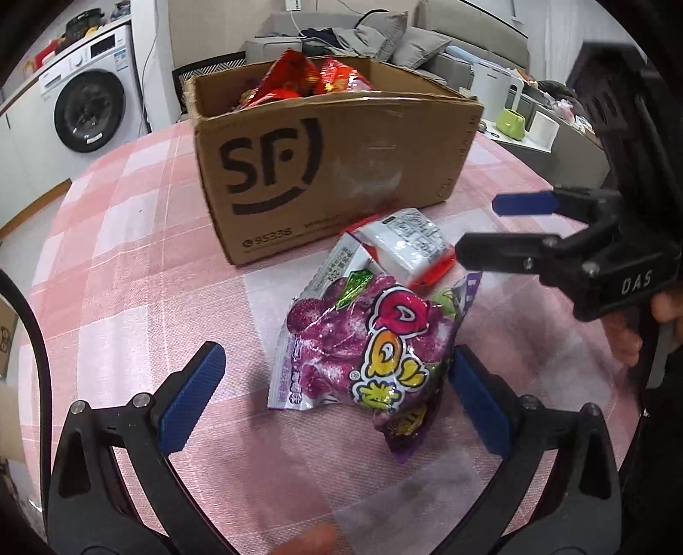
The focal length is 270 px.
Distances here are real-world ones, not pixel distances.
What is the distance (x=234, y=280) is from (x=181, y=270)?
4.6cm

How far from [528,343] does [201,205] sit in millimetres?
291

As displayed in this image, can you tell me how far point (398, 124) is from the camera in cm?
12.6

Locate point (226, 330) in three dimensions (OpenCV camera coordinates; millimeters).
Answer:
(-68, 32, 145)

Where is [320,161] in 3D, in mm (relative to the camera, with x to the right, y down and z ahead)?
(-10, -59, 126)

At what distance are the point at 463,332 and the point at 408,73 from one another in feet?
0.794

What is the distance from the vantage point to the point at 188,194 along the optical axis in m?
0.220

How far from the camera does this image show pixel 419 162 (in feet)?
0.523

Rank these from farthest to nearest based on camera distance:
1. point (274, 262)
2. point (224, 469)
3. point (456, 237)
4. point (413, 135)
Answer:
1. point (456, 237)
2. point (274, 262)
3. point (413, 135)
4. point (224, 469)

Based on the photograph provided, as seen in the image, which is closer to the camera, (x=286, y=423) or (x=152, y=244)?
(x=286, y=423)

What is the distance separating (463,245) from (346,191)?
0.075 m

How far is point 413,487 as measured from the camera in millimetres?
100

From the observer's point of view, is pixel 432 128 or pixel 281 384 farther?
pixel 432 128

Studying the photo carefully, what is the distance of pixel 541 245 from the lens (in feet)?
0.300

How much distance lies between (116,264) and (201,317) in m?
0.110

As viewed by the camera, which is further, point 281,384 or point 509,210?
point 509,210

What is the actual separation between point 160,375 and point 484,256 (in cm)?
18.9

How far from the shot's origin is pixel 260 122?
0.094 m

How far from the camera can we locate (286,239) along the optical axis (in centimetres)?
16.4

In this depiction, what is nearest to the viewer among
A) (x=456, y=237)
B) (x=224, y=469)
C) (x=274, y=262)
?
(x=224, y=469)

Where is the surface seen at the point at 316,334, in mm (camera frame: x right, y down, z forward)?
(-11, 25, 116)

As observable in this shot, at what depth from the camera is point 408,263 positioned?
0.503 feet

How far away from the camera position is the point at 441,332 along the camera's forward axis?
99 millimetres
